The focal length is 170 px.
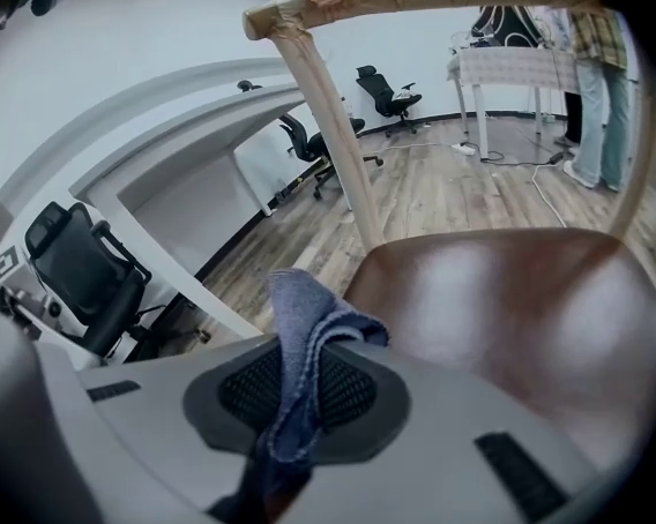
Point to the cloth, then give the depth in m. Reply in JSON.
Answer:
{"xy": [306, 349], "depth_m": 0.086}

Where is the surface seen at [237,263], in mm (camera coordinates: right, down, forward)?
(-664, 18, 1182)

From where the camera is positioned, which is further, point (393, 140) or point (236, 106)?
point (393, 140)

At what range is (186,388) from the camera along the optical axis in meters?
0.039

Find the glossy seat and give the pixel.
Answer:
(508,301)

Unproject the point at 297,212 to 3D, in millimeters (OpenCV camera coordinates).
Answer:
(-249, -406, 1391)

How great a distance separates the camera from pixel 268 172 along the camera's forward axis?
62.53 inches

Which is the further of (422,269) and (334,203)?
(334,203)

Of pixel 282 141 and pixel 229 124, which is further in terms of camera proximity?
pixel 282 141

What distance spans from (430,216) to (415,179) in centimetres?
46.2

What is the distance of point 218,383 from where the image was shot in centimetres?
4.7

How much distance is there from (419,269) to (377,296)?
0.050 meters

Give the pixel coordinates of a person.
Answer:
(597, 82)

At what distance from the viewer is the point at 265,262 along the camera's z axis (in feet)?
3.468

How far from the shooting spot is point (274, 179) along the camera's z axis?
5.429ft

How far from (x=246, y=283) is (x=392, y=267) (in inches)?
38.16

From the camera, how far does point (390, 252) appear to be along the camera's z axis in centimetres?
19.4

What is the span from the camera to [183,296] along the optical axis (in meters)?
1.066

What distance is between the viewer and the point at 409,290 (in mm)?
155

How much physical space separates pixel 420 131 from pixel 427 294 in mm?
2769
